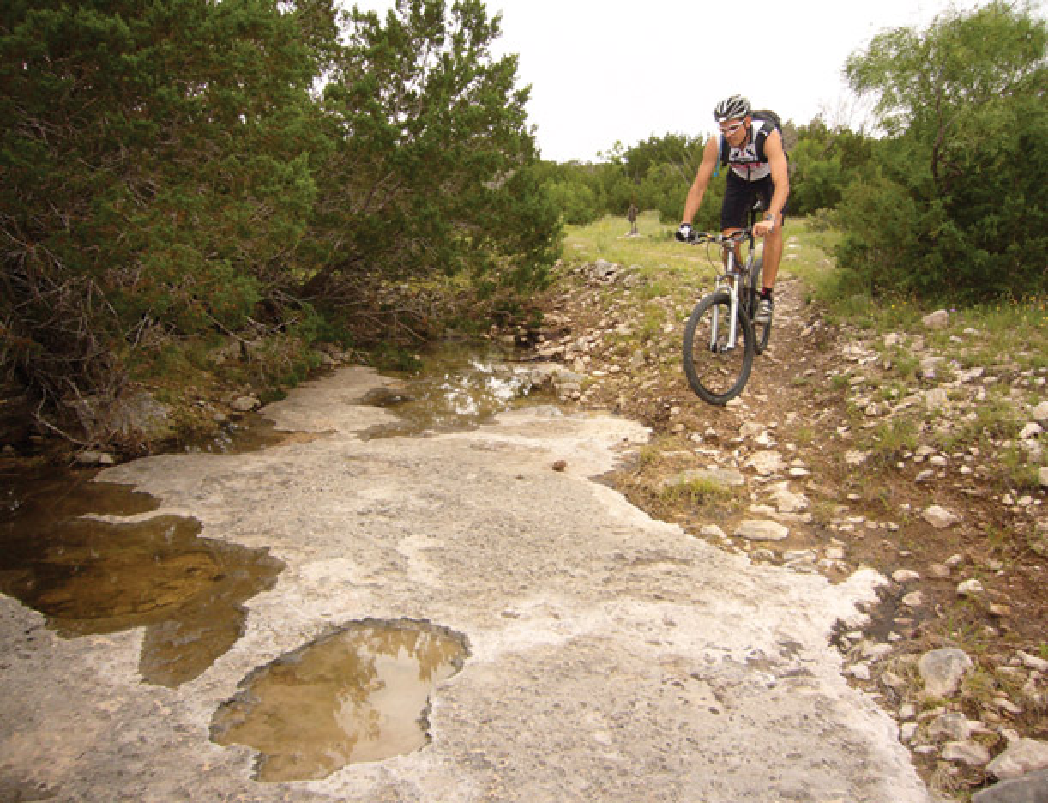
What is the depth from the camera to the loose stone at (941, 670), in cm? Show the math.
Edges: (917, 664), (972, 664)
Real span across the view ≈ 21.2 cm
Apparent span = 972 - 917 = 55 px
Focal length ≈ 650 px
Depth = focal length * real span / apparent span = 650 * 21.2 / 55 = 250.5 cm
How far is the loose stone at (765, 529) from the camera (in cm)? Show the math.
Edges: (734, 531), (789, 531)
Real span across the view ≈ 31.4 cm
Apparent span = 789 - 734 = 55 px
Depth = focal length * real span / apparent span = 650 * 31.4 / 55 = 371.1 cm
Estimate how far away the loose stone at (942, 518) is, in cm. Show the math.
Edges: (921, 517), (958, 517)
Real span across the view ≈ 20.4 cm
Apparent span = 958 - 921 = 37 px
Depth = focal length * real span / apparent span = 650 * 20.4 / 37 = 358.4 cm
